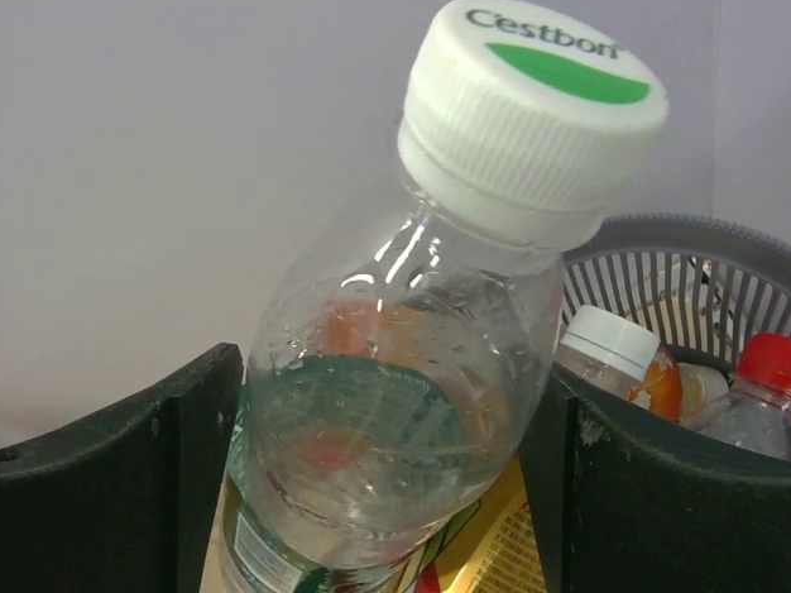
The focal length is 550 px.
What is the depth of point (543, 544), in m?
0.118
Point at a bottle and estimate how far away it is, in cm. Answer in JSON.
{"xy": [790, 381], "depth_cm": 19.2}
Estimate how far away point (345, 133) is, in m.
0.347
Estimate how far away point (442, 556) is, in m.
0.173
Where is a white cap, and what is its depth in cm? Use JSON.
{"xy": [536, 106], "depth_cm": 8.2}
